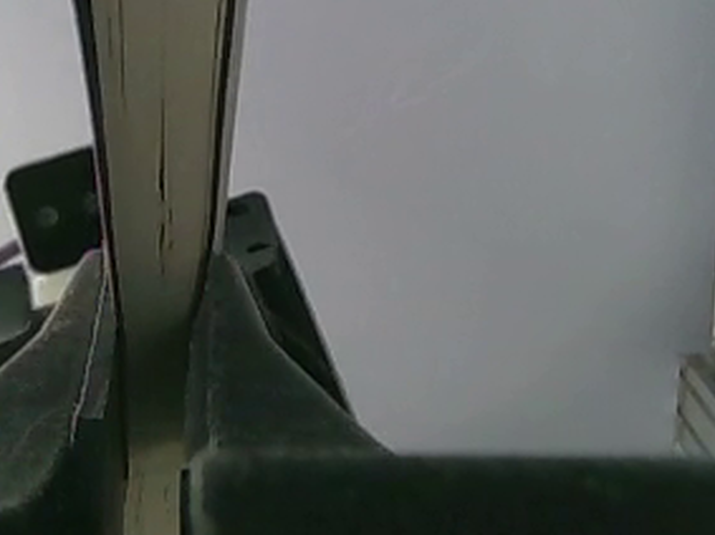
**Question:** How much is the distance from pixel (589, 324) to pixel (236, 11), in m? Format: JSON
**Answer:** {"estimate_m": 0.706}

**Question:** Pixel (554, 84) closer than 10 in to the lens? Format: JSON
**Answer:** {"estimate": false}

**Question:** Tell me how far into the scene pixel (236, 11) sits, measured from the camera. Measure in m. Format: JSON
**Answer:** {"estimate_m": 0.093}

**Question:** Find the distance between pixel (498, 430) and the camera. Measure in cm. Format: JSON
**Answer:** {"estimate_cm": 80.5}

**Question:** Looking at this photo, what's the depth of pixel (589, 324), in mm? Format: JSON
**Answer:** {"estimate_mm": 772}

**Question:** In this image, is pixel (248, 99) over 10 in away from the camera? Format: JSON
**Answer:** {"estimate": true}

